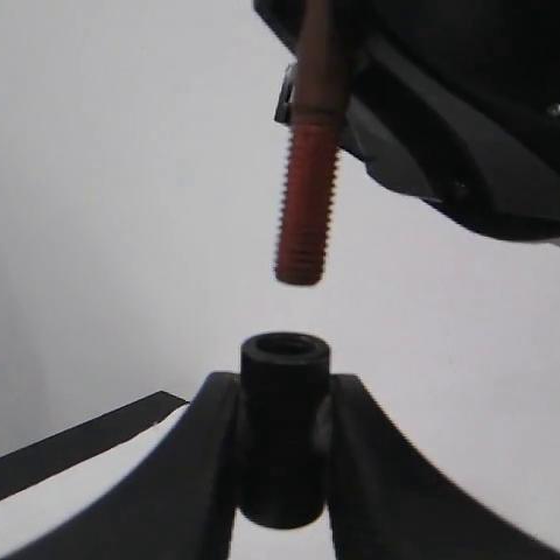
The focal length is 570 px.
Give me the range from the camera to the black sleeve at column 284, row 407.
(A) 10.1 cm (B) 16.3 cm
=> A
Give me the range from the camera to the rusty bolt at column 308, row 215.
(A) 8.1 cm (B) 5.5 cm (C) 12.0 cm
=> A
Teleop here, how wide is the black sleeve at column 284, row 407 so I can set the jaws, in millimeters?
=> 13 mm
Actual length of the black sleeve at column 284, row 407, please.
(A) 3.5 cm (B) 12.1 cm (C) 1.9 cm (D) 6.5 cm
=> A
